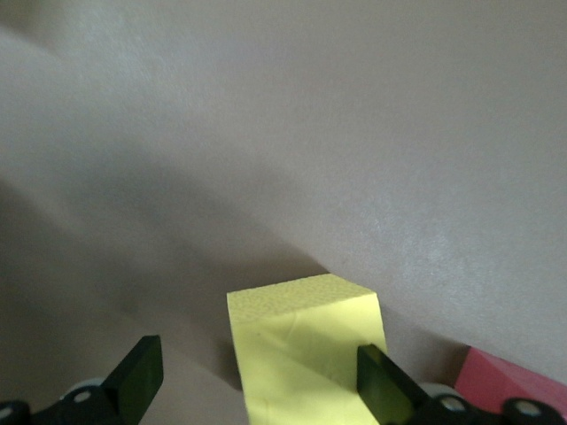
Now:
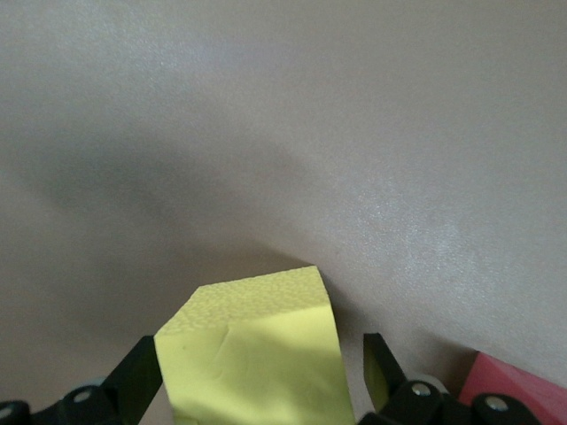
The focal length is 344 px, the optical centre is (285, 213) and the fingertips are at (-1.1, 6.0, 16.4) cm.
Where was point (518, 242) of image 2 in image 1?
[500, 249]
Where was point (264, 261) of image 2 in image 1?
[280, 271]
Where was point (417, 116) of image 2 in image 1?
[409, 142]
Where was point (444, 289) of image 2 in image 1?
[437, 292]
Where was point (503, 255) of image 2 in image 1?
[488, 261]
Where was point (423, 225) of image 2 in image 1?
[417, 236]
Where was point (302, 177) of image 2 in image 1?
[310, 197]
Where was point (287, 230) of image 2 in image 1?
[299, 243]
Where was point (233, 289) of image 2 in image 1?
[267, 292]
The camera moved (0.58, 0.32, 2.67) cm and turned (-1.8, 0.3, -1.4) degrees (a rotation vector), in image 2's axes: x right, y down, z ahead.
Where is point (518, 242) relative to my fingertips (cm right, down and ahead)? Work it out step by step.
Same point in image 1: (500, 249)
Lens distortion: small
Without the rotation = (500, 249) rotated by (1.8, -0.3, 1.4) degrees = (496, 243)
Shift in x = 496 - 518 = -22 px
Pixels from centre = 496 - 285 = 211 px
Depth = (focal length * move right - pixels from centre * move ahead) / shift = (344 * 0.58 - 211 * 2.67) / (-22) = (199.52 - 563.37) / (-22) = -363.85 / (-22) = 16.5 cm
Right of the camera = (x - centre x) * depth / focal length = (518 - 285) * 16.5 / 344 = 11.2 cm
Down from the camera = (y - centre y) * depth / focal length = (242 - 213) * 16.5 / 344 = 1.4 cm
Offset = (right, down, depth) - fingertips = (11.2, 1.4, 16.5) - (-1.1, 6.0, 16.4) = (12.3, -4.6, 0.1) cm
Between the fingers? no
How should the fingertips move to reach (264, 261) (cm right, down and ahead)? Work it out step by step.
Same point in image 1: (280, 271)
Lens distortion: small
Without the rotation = (280, 271) rotated by (1.8, -0.3, 1.4) degrees = (277, 260)
Shift in x = 277 - 264 = 13 px
Pixels from centre = 277 - 285 = -8 px
Depth = (focal length * move right - pixels from centre * move ahead) / shift = (344 * 0.58 - (-8) * 2.67) / 13 = (199.52 - (-21.36)) / 13 = 220.88 / 13 = 17.0 cm
Right of the camera = (x - centre x) * depth / focal length = (264 - 285) * 17.0 / 344 = -1.0 cm
Down from the camera = (y - centre y) * depth / focal length = (261 - 213) * 17.0 / 344 = 2.4 cm
Offset = (right, down, depth) - fingertips = (-1.0, 2.4, 17.0) - (-1.1, 6.0, 16.4) = (0.1, -3.6, 0.6) cm
Between the fingers? no
